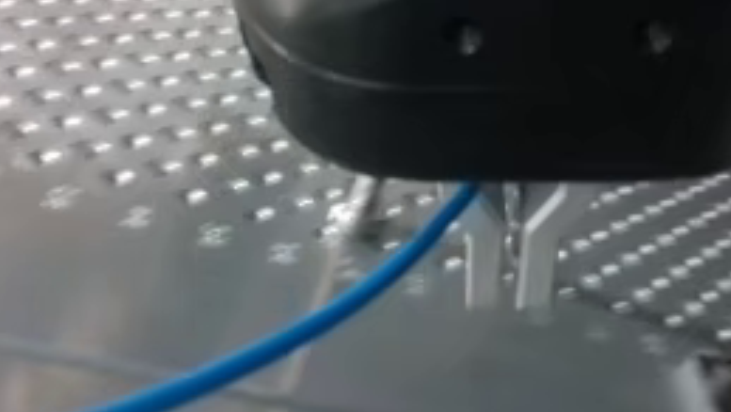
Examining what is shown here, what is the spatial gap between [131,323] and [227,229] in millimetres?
47

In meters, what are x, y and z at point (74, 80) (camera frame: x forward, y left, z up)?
(0.283, 0.091, 0.039)

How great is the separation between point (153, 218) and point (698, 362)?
0.165 meters

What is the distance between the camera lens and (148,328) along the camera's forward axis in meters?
0.207

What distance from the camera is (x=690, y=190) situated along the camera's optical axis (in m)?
0.363

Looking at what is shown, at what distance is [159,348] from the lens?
7.99 inches

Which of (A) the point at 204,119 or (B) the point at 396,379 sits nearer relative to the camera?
(B) the point at 396,379

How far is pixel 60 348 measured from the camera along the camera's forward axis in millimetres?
195

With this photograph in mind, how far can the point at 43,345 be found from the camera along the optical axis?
0.637 feet

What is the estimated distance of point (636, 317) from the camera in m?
0.272

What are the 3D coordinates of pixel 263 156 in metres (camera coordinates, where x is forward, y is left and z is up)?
(0.281, 0.032, 0.016)

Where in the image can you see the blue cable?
(187, 376)

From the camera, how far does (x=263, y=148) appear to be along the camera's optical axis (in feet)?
0.936

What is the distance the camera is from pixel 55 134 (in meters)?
0.257

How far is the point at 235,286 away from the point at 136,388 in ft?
0.143

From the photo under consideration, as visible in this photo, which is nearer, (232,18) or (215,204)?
(215,204)

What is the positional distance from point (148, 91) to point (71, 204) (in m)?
0.068

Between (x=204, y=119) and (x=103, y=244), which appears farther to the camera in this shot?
(x=204, y=119)
